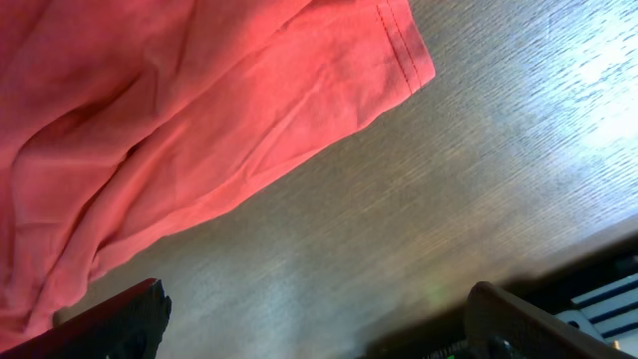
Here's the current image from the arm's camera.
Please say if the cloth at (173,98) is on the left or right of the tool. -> left
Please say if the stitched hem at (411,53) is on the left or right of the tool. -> right
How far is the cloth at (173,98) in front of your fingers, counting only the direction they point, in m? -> 0.107
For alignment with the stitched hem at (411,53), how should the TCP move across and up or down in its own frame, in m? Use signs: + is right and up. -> [0.050, 0.061]
